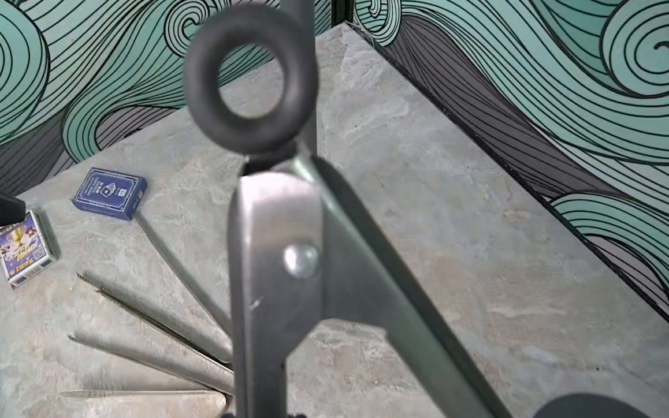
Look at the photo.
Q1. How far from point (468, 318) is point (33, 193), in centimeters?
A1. 61.6 cm

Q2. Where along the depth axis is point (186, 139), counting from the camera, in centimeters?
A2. 57.8 cm

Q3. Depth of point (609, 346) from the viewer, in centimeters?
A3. 46.5 cm

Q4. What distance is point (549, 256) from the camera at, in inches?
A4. 20.1 in

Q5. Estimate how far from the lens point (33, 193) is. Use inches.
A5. 20.3 in

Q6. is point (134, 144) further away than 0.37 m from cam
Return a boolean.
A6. true

